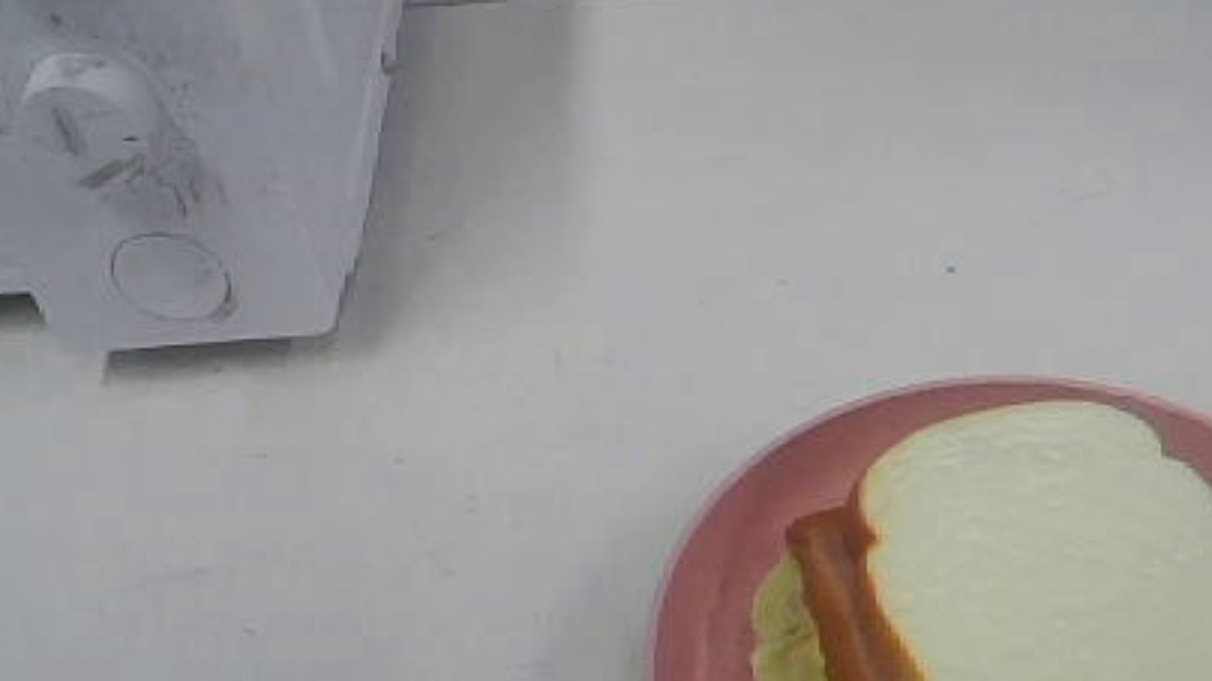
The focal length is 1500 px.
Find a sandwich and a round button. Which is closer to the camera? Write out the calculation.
Sandwich: at (1057, 664), depth ≈ 37.2 cm
Round button: at (172, 274), depth ≈ 49.0 cm
Depths: 37.2 < 49.0
Closer to the camera: sandwich
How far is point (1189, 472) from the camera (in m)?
0.416
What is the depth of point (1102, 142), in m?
0.603
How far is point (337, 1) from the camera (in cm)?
54.5
